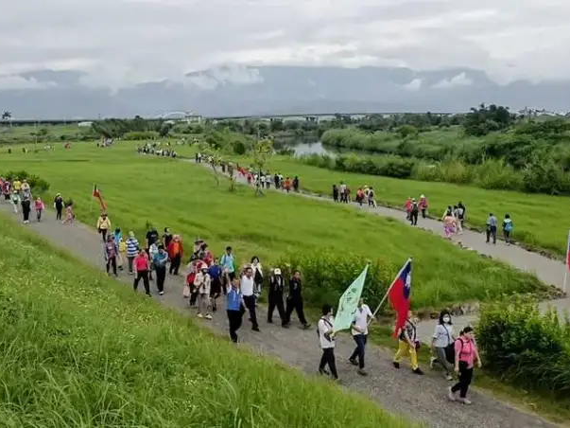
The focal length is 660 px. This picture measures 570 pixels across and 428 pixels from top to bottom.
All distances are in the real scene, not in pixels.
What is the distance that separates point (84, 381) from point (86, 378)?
0.47 ft

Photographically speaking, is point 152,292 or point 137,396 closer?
point 137,396

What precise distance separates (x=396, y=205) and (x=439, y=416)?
102 ft

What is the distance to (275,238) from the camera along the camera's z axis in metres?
27.7

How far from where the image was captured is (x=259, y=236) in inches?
1107

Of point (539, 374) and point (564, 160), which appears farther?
point (564, 160)

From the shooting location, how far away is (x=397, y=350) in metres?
14.9

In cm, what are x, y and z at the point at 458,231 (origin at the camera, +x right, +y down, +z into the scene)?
(801, 81, 3061)

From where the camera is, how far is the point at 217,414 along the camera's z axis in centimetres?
602

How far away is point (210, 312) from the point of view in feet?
55.8

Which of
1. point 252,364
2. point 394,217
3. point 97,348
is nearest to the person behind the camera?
point 97,348

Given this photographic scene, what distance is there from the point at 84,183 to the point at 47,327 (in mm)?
41681

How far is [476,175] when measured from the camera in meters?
55.0

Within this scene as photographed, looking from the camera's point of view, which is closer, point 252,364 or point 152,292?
point 252,364

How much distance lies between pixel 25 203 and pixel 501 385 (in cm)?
2231

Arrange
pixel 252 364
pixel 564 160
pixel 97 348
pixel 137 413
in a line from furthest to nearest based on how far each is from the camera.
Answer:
pixel 564 160 → pixel 252 364 → pixel 97 348 → pixel 137 413

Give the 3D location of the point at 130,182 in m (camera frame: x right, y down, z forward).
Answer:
(-11.85, -2.43, 50.07)

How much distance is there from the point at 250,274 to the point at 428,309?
6116 mm

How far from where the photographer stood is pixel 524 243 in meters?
29.1

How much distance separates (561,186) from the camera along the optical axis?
158 feet

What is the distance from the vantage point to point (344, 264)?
18660 mm

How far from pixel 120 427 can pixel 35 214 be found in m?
28.3

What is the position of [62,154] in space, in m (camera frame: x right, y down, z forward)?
(-26.86, -7.15, 78.43)
